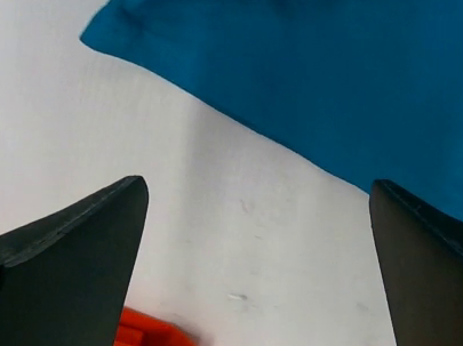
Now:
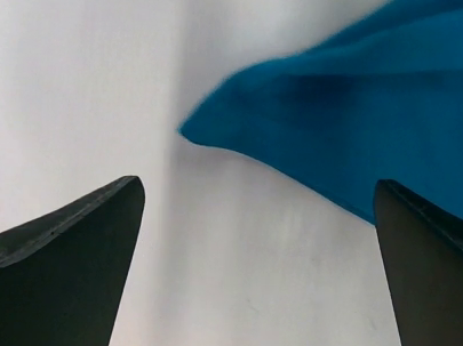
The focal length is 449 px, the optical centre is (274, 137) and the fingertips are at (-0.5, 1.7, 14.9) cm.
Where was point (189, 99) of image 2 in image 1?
[86, 14]
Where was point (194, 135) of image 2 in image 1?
[92, 43]
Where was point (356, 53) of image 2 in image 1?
out of view
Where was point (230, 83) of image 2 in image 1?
[116, 0]
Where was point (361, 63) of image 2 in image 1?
out of view
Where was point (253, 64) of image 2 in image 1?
out of view
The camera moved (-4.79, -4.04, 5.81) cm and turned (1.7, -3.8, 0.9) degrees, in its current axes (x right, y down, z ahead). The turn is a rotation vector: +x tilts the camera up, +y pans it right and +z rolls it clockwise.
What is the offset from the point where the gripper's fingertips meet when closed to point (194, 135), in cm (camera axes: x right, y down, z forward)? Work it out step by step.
Match in image 1: (92, 43)
Lens distortion: small
With the camera's turn undone = (92, 43) rotated by (-1.7, 3.8, -0.9) degrees = (125, 61)
Parallax in y = 61 − 135 = -74 px
Pixels from centre = 61 − 137 = -76 px
Depth = (focal length × move down − pixels from centre × move ahead) / parallax = (449 × (-4.04) − (-76) × 5.81) / (-74) = (-1813.96 − (-441.56)) / (-74) = -1372.4 / (-74) = 18.5 cm
Right of the camera = (x − centre x) × depth / focal length = (194 − 274) × 18.5 / 449 = -3.3 cm
Down from the camera = (y − centre y) × depth / focal length = (135 − 137) × 18.5 / 449 = -0.1 cm
Offset = (right, down, depth) − fingertips = (-3.3, -0.1, 18.5) − (-0.5, 1.7, 14.9) = (-2.8, -1.8, 3.6) cm
Would the fingertips close on that exact spot? no
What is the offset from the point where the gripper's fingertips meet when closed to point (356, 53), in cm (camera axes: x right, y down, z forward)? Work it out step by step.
Match in image 1: out of view, so can't triangulate
Depth by eye ≈ 16.6 cm
Right of the camera = (x − centre x) × depth / focal length = (356 − 274) × 16.6 / 449 = 3.0 cm
Down from the camera = (y − centre y) × depth / focal length = (53 − 137) × 16.6 / 449 = -3.1 cm
Offset = (right, down, depth) − fingertips = (3.0, -3.1, 16.6) − (-0.5, 1.7, 14.9) = (3.5, -4.8, 1.7) cm
Would the fingertips close on that exact spot? no
